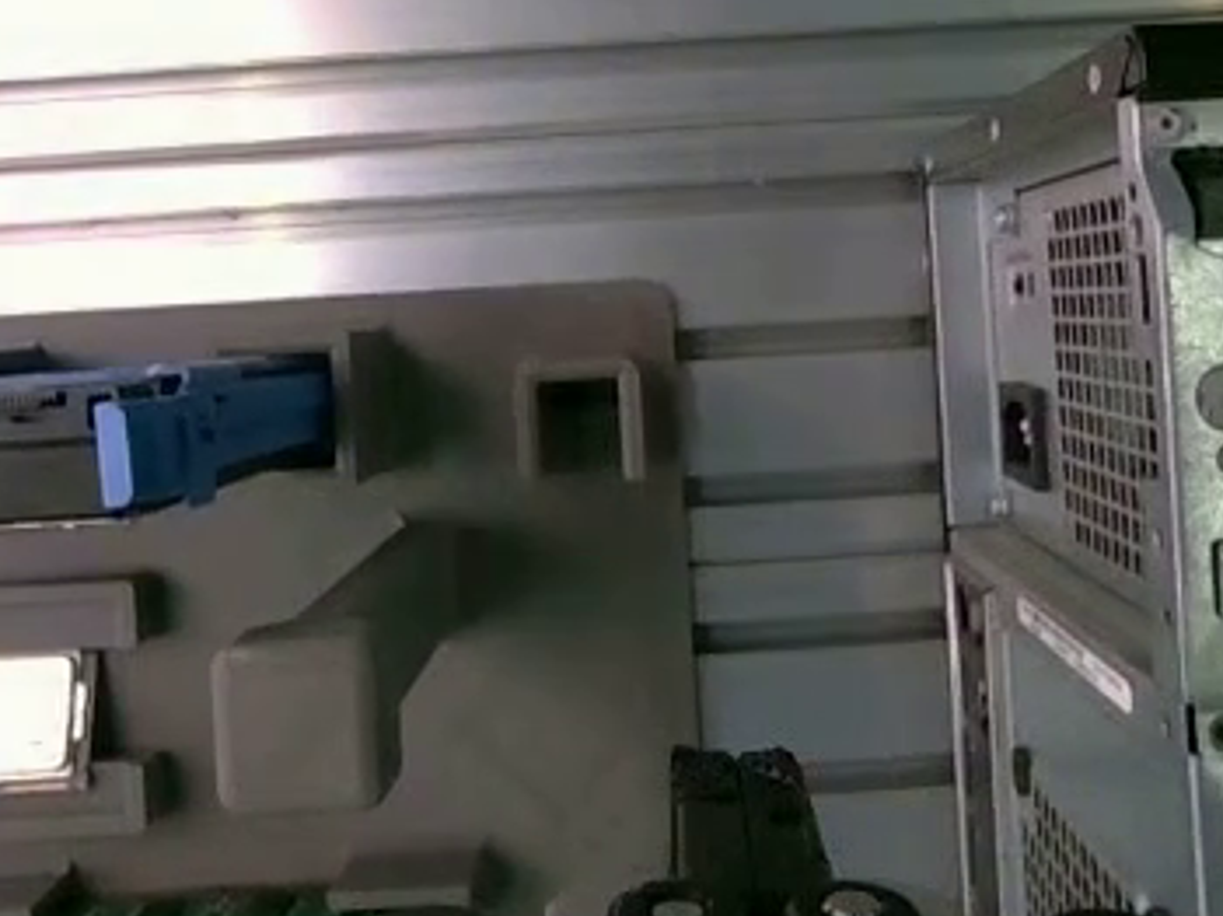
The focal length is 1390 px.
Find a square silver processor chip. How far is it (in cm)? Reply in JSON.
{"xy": [22, 704], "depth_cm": 35.6}
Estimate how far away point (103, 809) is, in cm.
35.4
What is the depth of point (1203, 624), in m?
0.202
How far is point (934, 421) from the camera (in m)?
0.373
